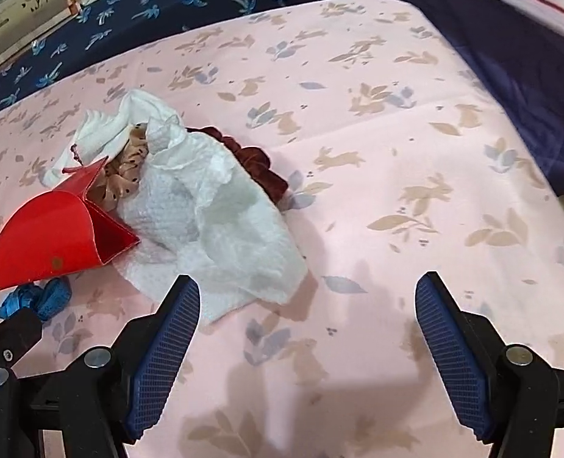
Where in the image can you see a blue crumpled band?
(35, 302)

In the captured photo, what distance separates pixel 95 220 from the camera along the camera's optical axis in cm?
17.6

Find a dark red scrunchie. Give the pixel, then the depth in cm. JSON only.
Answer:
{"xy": [257, 167], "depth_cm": 19.8}

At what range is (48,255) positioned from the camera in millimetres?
171

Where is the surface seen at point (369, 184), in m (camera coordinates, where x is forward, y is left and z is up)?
(0.208, -0.049, 0.025)

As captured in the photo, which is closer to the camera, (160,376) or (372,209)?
(160,376)

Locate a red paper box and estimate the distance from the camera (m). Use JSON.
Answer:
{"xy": [56, 240], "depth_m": 0.170}

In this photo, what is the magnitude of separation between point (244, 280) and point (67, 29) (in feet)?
2.224

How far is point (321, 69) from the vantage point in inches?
10.71

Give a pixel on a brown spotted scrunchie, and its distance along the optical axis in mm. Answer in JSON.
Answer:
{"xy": [129, 167], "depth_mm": 212}

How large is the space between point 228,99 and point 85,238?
6.34 inches

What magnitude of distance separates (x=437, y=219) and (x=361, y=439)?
0.116 m

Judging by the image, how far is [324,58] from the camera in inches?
11.02

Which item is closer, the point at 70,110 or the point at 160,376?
the point at 160,376

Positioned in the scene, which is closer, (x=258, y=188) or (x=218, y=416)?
(x=218, y=416)

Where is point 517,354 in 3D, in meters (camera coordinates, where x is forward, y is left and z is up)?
(0.072, -0.053, -0.031)

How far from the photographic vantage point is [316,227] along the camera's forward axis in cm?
20.1

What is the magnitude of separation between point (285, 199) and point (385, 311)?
85 millimetres

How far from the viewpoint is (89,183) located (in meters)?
0.185

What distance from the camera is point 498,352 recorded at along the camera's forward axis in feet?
0.249

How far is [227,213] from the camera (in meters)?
0.167
